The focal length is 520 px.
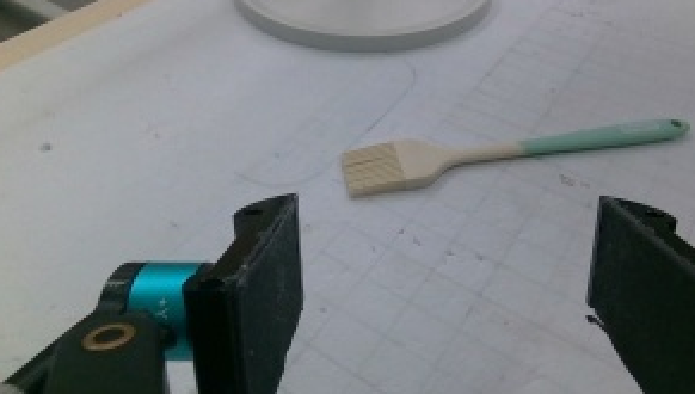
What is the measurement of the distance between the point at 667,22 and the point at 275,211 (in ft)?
1.341

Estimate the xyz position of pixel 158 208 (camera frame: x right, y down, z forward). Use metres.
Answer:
(-0.091, 0.006, 0.263)

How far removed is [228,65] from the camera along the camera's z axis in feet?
1.152

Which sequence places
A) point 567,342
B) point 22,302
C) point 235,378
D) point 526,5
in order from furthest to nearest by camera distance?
point 526,5, point 22,302, point 567,342, point 235,378

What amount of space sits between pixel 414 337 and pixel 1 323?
0.552 ft

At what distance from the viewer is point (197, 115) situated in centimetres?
31.5

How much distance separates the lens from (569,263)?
9.00 inches

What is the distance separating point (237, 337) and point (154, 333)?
11mm

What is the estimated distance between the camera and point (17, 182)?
28.1cm

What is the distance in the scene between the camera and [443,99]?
0.319 meters

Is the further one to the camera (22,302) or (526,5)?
(526,5)

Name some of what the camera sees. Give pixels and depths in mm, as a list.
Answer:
- mat (435, 316): 214 mm

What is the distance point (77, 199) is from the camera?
271 mm

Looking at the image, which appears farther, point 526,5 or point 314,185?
point 526,5

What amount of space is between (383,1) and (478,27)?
0.074 m

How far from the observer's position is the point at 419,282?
0.226 metres

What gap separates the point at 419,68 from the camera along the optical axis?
34.4 centimetres

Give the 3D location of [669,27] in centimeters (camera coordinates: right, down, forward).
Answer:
(24.7, -13.0, 37.6)
